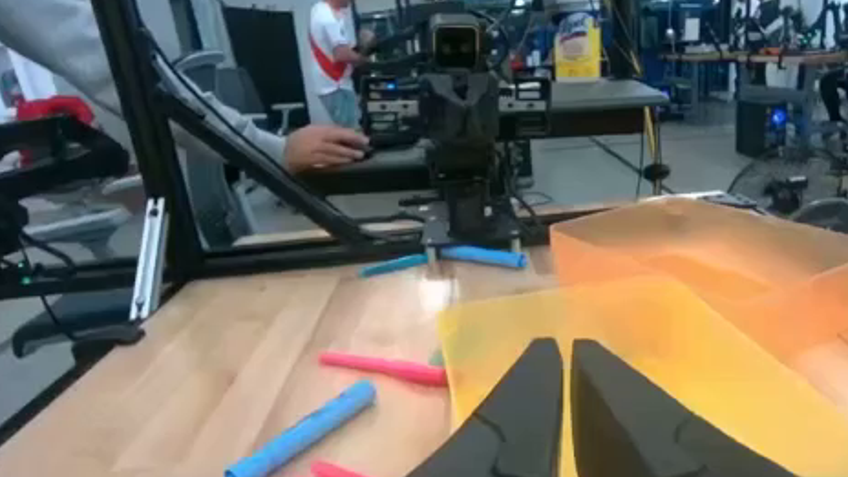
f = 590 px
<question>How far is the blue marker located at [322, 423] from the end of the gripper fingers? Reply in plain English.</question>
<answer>33.5 cm.</answer>
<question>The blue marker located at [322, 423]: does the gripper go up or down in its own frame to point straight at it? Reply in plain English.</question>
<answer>You'd move down.</answer>
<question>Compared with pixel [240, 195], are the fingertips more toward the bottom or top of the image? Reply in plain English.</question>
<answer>The fingertips are nearer the bottom of the image than pixel [240, 195].</answer>
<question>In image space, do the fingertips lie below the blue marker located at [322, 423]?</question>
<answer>No.</answer>
